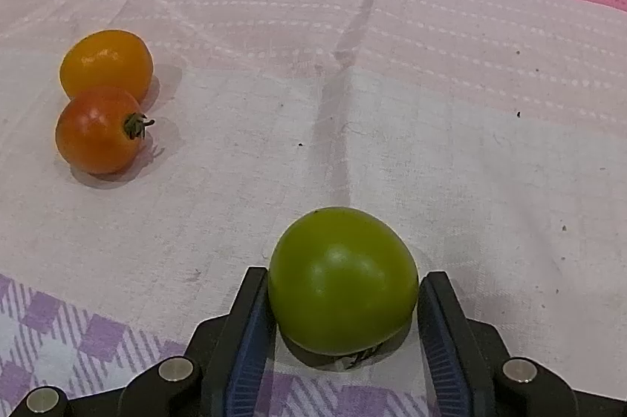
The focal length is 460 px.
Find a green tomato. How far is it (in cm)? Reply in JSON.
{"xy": [342, 273], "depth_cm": 10.0}
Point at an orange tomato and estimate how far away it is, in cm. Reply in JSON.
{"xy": [115, 58], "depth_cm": 15.6}
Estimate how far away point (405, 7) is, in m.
0.224
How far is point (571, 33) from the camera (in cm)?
22.1
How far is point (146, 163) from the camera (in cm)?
15.6
